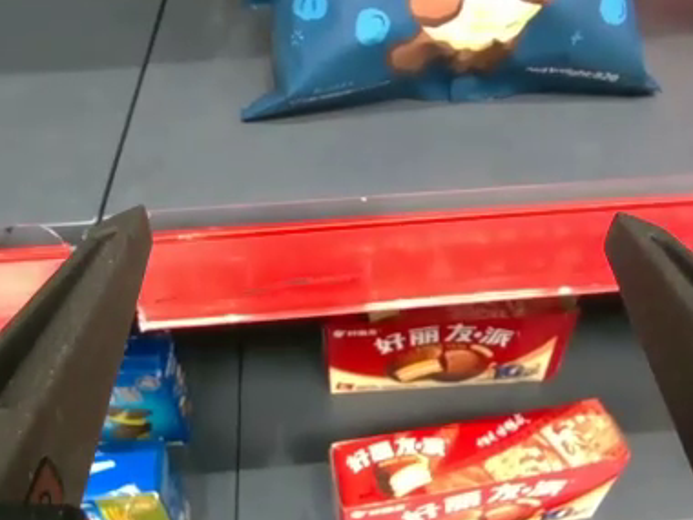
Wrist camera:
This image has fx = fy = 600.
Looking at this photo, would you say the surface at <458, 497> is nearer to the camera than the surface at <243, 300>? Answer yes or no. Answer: no
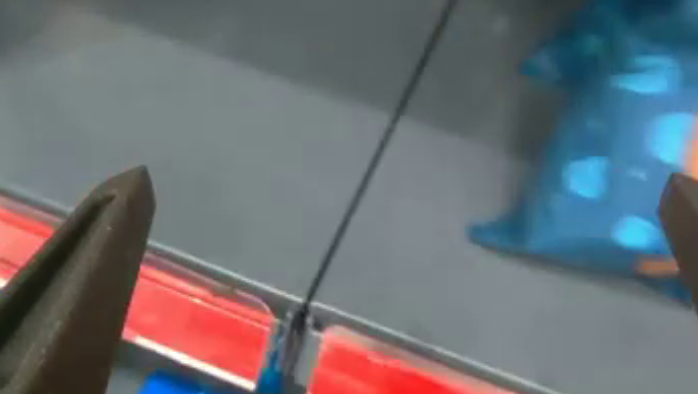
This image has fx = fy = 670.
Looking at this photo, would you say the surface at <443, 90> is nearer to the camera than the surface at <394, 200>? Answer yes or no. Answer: no
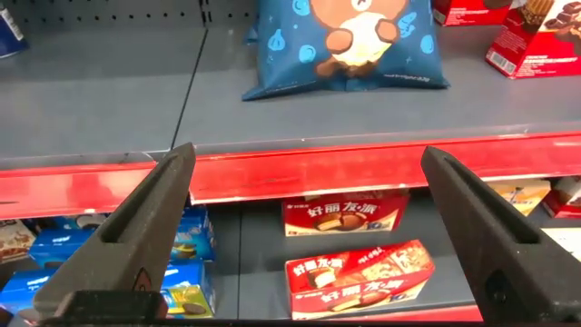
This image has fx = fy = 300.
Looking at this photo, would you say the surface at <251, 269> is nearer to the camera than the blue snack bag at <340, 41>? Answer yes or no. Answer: no
